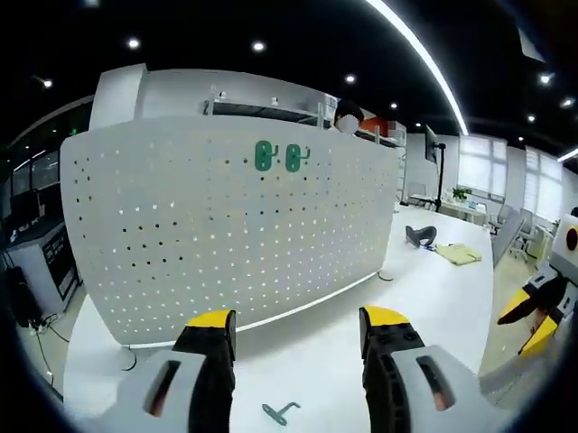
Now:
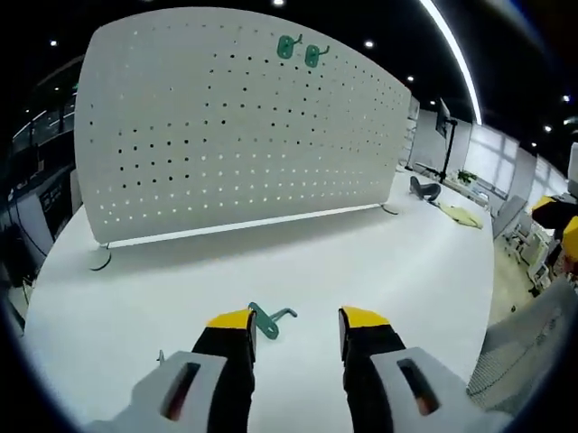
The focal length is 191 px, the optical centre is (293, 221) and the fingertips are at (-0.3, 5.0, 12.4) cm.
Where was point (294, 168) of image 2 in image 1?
[289, 263]
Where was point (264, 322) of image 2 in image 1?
[275, 418]
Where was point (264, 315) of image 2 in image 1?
[274, 412]
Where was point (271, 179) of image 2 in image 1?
[267, 277]
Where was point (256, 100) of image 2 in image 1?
[242, 211]
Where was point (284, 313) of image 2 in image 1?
[290, 406]
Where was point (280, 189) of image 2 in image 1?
[277, 285]
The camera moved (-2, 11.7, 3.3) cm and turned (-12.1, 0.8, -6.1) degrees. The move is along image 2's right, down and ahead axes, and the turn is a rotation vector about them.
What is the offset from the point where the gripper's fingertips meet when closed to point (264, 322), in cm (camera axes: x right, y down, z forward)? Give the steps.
Same point in image 1: (275, 418)
Lens distortion: too large to triangulate
Depth ≈ 16.1 cm
Right of the camera ≈ -2.8 cm
Down from the camera ≈ 9.6 cm
Offset = (right, down, depth) − fingertips = (-2.8, 9.6, 16.1) − (-0.3, 5.0, 12.4) = (-2.5, 4.6, 3.7) cm
Between the fingers? no
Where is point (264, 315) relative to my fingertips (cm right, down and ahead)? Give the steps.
Same point in image 1: (274, 412)
Lens distortion: too large to triangulate
Depth ≈ 16.1 cm
Right of the camera ≈ -2.7 cm
Down from the camera ≈ 8.8 cm
Offset = (right, down, depth) − fingertips = (-2.7, 8.8, 16.1) − (-0.3, 5.0, 12.4) = (-2.4, 3.8, 3.7) cm
Between the fingers? no
